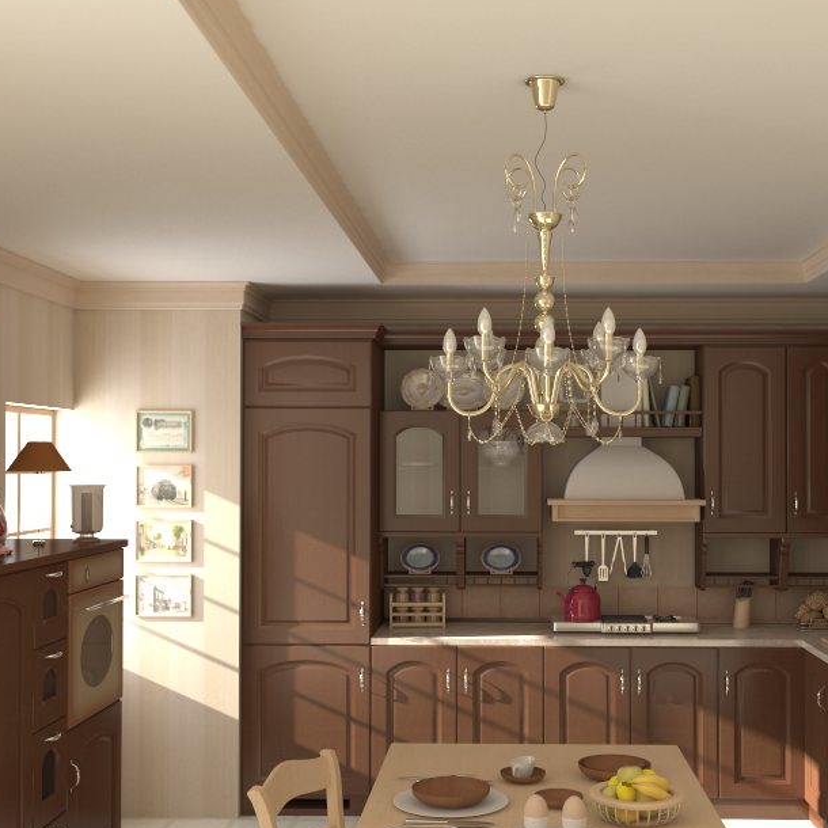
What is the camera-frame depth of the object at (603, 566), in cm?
618.2
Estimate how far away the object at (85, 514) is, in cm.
473.6
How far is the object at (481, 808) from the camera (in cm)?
312.1
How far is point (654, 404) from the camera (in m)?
6.072
